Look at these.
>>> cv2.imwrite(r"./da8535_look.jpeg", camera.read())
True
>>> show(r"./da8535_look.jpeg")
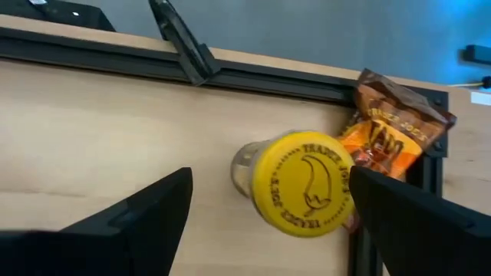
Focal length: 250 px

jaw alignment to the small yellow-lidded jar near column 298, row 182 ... Right 1.4 cm, then down 0.3 cm.
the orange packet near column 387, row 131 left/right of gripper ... Right.
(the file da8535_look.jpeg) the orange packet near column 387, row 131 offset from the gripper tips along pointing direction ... 9.0 cm.
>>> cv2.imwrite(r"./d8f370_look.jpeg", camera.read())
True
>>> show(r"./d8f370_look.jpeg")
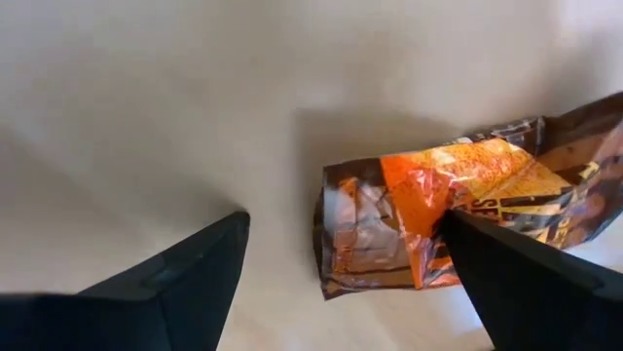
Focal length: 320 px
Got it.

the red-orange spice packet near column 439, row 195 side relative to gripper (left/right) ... Right.
